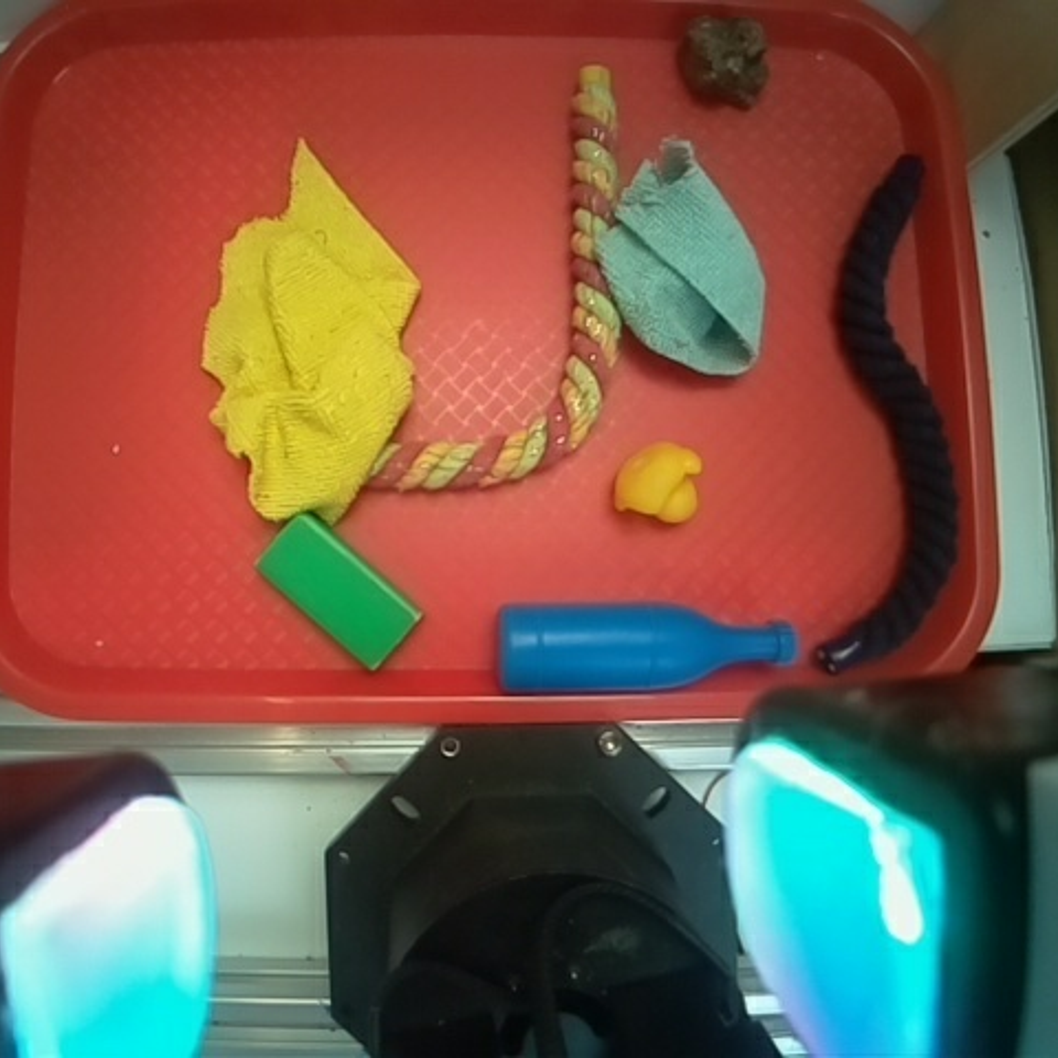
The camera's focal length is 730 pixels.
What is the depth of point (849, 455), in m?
0.297
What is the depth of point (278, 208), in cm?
29.2
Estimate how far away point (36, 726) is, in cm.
28.2
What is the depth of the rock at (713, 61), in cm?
29.7
